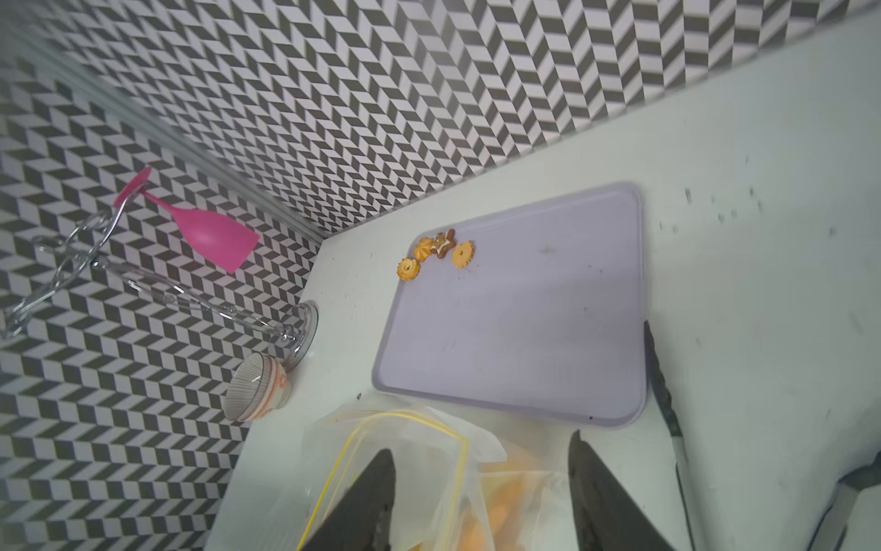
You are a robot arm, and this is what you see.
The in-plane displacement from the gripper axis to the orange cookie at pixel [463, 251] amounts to 1.9 cm right and 8.0 cm down.
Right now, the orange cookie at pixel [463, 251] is 37.7 cm from the gripper tips.
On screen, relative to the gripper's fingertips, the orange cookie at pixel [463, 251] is higher.
